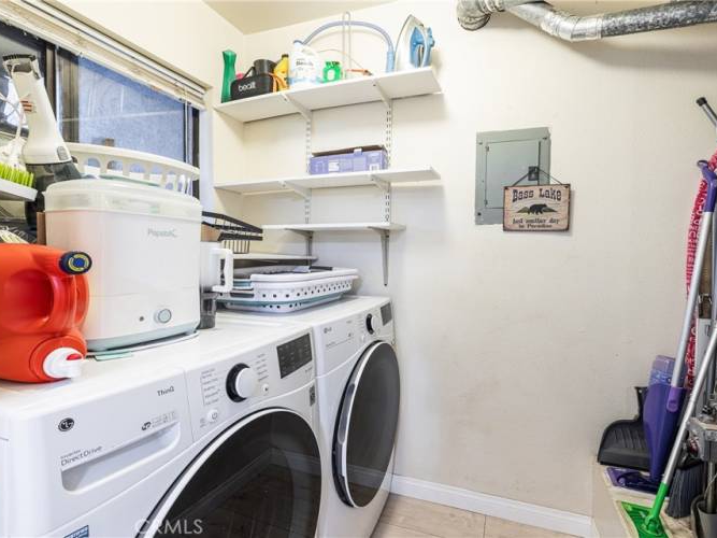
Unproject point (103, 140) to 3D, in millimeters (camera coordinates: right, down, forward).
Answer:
(-1070, -542, 1564)

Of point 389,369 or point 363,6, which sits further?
point 363,6

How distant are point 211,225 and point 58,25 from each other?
95 centimetres

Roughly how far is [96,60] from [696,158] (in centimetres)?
245

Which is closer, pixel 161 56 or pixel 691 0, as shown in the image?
pixel 691 0

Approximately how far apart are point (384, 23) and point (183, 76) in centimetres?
104

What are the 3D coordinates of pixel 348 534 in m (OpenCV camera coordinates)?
(-0.03, 0.91, 1.21)

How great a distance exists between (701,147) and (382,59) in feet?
4.81

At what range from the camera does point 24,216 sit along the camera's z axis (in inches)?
49.3

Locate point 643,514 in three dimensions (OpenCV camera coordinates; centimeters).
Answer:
(96, 83, 113)

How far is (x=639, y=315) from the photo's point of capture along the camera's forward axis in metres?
1.42

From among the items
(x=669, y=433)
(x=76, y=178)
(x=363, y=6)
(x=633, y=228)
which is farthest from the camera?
(x=363, y=6)

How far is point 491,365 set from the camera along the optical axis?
1.65m

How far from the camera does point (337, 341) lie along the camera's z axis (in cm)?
113

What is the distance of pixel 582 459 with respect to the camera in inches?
59.2

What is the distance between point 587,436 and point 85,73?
2.62 metres

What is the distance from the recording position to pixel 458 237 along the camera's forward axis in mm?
1693

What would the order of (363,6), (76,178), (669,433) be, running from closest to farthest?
(76,178) → (669,433) → (363,6)

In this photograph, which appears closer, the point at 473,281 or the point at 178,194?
the point at 178,194

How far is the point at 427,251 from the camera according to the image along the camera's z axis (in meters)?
1.75

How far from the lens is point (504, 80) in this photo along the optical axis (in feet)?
5.24

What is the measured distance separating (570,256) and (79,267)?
167 centimetres

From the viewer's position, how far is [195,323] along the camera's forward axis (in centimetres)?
92
